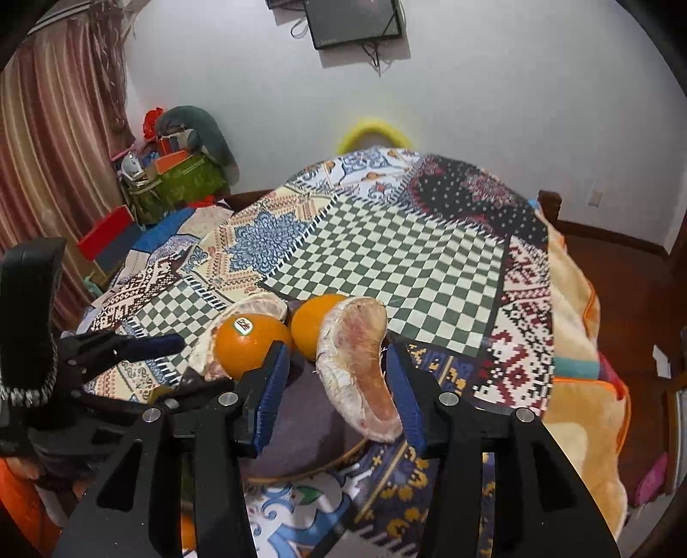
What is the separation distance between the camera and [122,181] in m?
1.282

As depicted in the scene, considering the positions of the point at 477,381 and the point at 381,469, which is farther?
the point at 477,381

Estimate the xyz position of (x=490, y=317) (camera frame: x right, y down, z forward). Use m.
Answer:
(0.145, 0.031, 0.219)

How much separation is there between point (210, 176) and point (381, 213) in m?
1.467

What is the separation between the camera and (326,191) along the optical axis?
16.66 inches

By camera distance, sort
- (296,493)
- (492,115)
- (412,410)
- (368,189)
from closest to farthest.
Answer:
(412,410) < (296,493) < (368,189) < (492,115)

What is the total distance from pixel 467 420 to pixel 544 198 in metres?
0.719

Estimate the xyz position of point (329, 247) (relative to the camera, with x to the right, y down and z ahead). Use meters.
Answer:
(-0.009, -0.050, 0.352)

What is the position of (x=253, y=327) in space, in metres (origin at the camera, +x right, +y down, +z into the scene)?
(-0.063, 0.032, 0.195)

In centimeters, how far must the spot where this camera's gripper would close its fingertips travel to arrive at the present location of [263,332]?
8.5

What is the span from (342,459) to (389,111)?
4.226 feet

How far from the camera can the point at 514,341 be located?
0.190 m

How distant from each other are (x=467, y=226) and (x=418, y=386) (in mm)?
300

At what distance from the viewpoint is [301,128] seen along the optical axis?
121.1 cm

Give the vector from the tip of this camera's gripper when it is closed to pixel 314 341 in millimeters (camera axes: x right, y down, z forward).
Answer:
(-17, 6, 69)

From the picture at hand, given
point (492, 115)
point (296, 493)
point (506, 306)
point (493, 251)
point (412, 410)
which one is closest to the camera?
point (412, 410)

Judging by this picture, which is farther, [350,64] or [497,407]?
[350,64]

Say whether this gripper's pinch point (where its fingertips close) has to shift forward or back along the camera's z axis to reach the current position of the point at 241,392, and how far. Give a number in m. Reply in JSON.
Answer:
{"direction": "back", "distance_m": 0.051}

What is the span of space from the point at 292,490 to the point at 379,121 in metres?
1.326

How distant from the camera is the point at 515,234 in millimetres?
311

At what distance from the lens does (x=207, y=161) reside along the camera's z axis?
1.378 m

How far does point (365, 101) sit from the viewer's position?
1.020m

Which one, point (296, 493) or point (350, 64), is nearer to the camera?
point (296, 493)

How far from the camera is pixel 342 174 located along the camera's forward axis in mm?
437

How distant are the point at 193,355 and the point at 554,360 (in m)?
0.336

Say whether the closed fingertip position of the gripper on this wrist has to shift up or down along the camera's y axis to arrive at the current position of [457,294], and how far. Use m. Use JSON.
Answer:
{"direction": "up", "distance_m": 0.027}

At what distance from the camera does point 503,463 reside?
56mm
